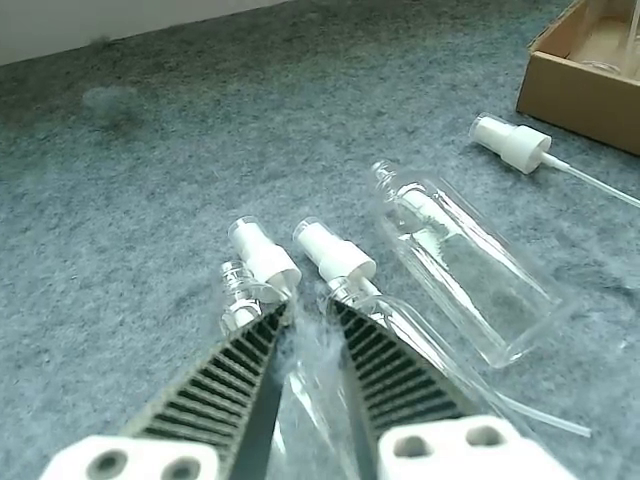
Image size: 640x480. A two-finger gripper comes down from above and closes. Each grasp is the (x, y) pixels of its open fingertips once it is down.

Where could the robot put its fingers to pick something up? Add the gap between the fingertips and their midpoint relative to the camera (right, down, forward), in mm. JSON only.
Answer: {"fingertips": [[367, 203], [481, 233]], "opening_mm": 61, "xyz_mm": [53, -10, 236]}

